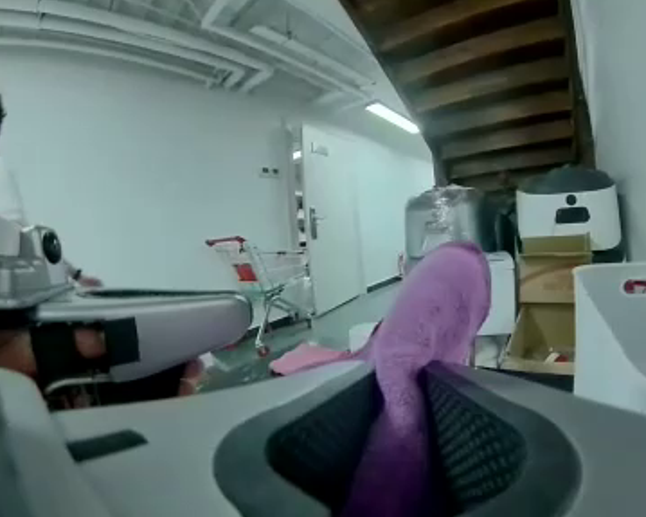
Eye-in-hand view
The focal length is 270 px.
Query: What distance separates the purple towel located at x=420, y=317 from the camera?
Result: 10 cm
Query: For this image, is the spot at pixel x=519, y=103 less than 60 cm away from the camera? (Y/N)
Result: N
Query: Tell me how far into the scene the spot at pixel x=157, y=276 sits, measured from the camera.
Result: 200 cm
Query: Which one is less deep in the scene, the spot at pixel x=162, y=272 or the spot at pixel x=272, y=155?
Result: The spot at pixel x=162, y=272
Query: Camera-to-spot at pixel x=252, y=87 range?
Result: 225 cm
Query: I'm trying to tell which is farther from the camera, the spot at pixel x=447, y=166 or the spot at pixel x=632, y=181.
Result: The spot at pixel x=447, y=166
